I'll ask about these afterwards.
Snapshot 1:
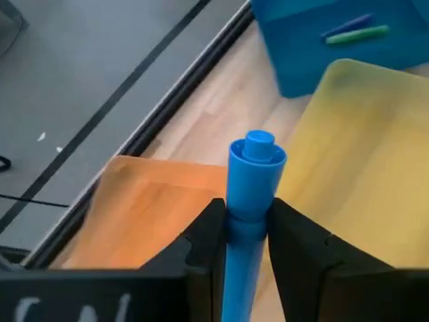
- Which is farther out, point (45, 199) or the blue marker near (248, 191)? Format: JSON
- {"value": "point (45, 199)"}
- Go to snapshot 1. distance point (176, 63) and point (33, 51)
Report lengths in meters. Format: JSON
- {"value_m": 1.17}
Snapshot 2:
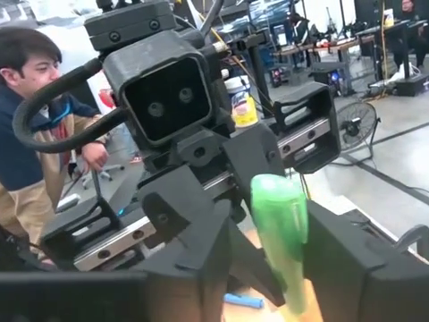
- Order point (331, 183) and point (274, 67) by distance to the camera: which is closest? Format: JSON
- {"value": "point (331, 183)"}
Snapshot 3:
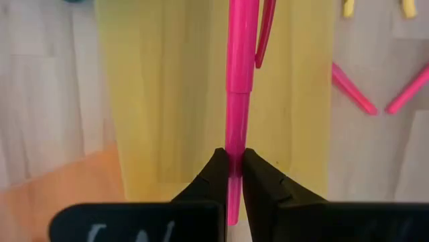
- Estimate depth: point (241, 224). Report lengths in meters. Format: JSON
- {"value_m": 0.28}
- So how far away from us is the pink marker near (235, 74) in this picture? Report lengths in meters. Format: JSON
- {"value_m": 0.09}
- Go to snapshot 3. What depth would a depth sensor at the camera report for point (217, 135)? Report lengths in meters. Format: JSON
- {"value_m": 0.25}
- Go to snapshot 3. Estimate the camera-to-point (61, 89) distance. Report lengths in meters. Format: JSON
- {"value_m": 0.24}
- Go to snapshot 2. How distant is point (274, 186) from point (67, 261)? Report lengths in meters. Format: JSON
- {"value_m": 0.12}
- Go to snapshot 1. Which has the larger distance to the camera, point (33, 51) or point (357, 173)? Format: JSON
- {"value": "point (33, 51)"}
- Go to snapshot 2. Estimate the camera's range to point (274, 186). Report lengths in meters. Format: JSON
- {"value_m": 0.09}
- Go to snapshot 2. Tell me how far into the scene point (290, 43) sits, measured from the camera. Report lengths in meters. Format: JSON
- {"value_m": 5.41}
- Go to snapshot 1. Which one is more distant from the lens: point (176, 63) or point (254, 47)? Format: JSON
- {"value": "point (176, 63)"}
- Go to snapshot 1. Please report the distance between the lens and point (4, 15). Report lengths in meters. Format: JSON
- {"value_m": 2.17}
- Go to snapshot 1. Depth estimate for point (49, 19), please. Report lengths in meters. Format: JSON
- {"value_m": 2.23}
